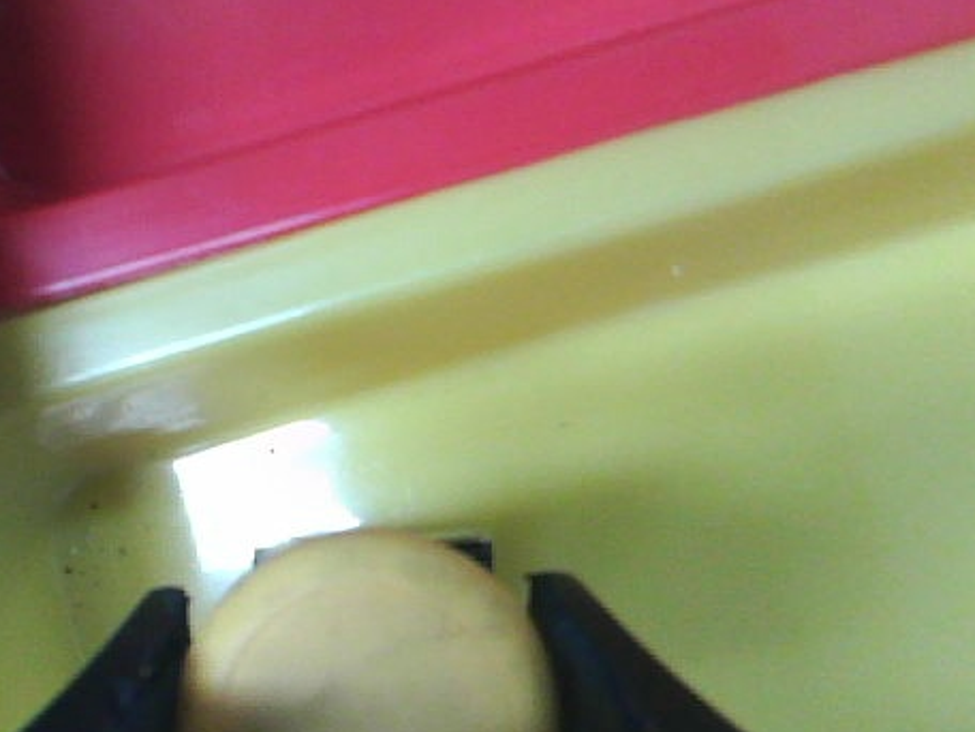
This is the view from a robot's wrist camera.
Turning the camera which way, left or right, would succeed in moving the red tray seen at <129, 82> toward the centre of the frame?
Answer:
Left.
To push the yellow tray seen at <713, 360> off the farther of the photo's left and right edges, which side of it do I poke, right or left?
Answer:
Right.
